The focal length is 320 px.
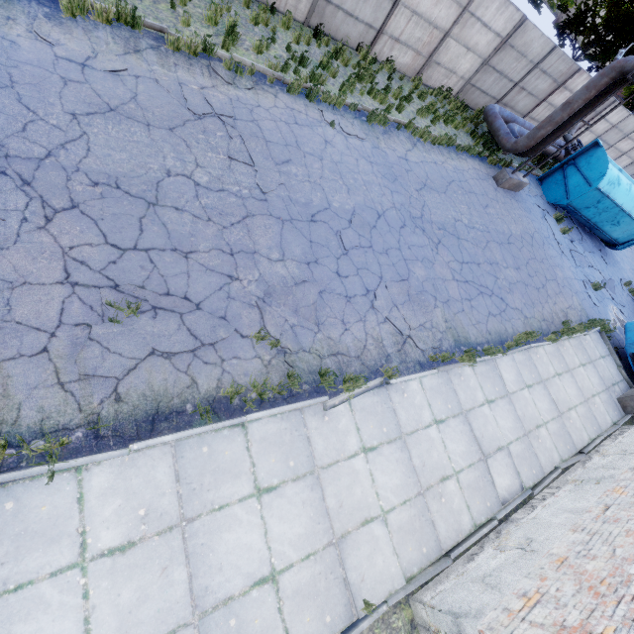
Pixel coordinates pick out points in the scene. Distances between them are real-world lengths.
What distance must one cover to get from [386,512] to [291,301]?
403 centimetres

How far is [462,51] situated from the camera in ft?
45.3

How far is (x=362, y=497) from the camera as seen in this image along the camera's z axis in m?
5.23

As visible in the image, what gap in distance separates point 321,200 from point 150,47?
5.05m

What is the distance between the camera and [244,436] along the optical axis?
4734mm

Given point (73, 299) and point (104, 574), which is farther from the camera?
point (73, 299)

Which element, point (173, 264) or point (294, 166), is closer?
point (173, 264)

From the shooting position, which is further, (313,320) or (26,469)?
(313,320)

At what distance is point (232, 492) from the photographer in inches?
172

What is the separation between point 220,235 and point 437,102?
13.1m

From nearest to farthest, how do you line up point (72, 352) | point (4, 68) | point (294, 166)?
point (72, 352), point (4, 68), point (294, 166)

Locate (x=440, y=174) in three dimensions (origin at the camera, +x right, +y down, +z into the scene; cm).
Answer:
(457, -527, 1175)

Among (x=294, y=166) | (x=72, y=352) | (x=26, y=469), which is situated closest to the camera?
(x=26, y=469)

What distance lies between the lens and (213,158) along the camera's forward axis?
667 centimetres

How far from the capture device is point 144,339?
15.1ft

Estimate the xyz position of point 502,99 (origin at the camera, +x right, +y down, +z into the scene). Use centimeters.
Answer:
(986, -1154, 1683)

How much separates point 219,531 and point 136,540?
956 millimetres

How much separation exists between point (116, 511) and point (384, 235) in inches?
307

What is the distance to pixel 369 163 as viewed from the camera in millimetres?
9617

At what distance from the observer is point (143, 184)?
562 cm

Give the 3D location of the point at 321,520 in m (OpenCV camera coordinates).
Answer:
(0.07, 3.07, 4.78)

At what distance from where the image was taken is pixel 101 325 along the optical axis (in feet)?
14.4

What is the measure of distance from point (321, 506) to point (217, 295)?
377 cm
